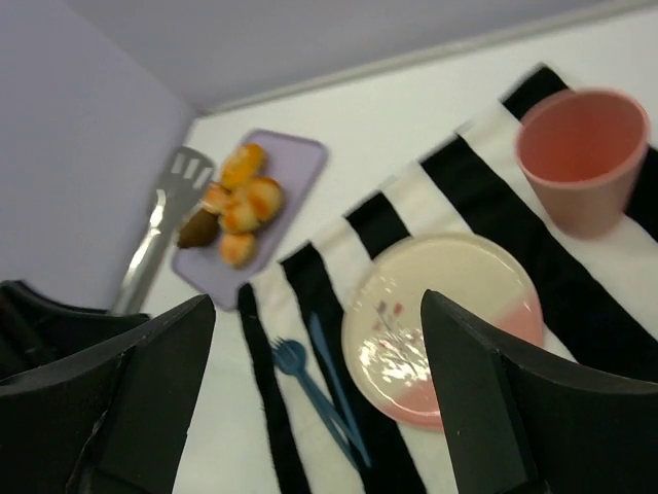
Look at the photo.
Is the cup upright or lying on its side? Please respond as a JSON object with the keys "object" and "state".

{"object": "cup", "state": "upright"}

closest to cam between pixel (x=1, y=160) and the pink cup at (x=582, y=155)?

pink cup at (x=582, y=155)

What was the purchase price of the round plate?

The price of the plate cannot be determined from the photo.

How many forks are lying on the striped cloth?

One fork

